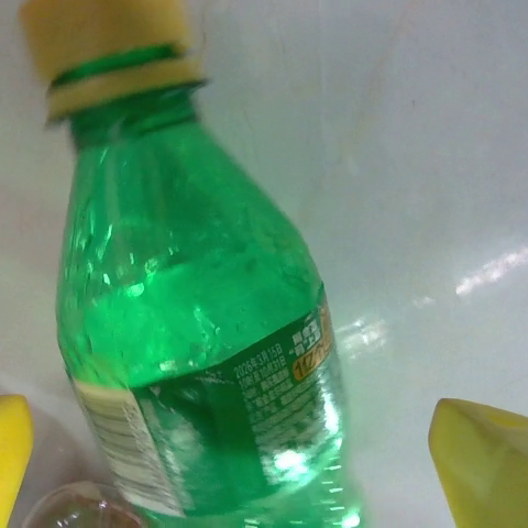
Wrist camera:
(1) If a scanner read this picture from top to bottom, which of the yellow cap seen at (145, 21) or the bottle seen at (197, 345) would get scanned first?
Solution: The yellow cap.
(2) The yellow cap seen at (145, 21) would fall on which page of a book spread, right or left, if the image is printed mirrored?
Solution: Right.
